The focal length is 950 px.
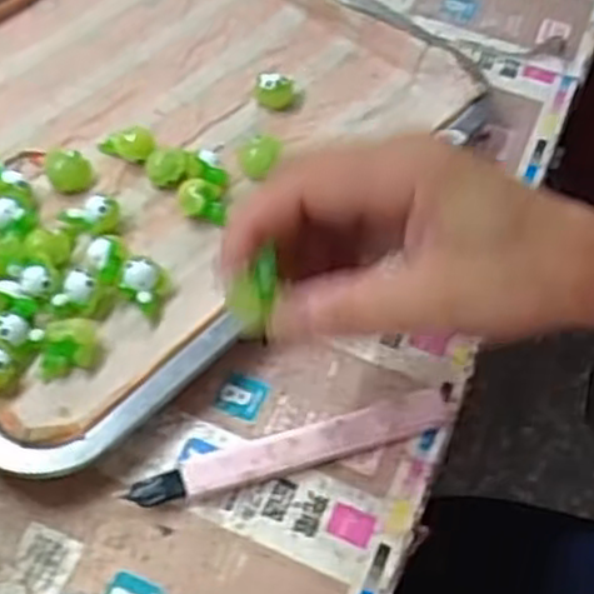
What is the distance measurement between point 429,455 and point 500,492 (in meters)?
0.777

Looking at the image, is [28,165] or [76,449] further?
[28,165]

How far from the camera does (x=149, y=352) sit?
401mm

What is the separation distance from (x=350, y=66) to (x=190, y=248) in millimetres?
141

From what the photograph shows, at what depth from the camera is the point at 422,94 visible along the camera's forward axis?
0.488 m

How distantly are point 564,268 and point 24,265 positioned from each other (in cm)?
22.9

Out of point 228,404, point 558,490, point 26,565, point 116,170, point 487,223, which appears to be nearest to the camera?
point 487,223

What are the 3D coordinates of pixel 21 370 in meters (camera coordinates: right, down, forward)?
(-0.115, 0.031, 0.393)

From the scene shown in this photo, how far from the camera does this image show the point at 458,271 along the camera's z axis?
12.07 inches

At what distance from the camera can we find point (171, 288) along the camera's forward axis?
1.381ft

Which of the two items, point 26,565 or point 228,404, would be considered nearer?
point 26,565

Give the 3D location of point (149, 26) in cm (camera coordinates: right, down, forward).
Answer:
(-8.0, -14.7, 51.4)

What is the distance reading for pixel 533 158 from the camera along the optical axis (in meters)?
0.484

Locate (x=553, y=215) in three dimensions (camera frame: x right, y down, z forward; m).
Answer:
(0.085, -0.027, 0.321)

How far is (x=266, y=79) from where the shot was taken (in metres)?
0.476

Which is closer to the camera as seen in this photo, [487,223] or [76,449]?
[487,223]

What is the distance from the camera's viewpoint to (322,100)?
49.1 cm

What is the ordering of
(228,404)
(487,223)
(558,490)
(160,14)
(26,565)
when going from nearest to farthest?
(487,223) < (26,565) < (228,404) < (160,14) < (558,490)

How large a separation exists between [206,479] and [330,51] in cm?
25.2

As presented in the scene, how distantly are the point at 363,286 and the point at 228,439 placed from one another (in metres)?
0.105

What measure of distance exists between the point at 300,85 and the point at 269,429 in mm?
195

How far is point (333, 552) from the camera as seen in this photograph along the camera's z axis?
1.186 feet

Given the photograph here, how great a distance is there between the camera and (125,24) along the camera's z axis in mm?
513
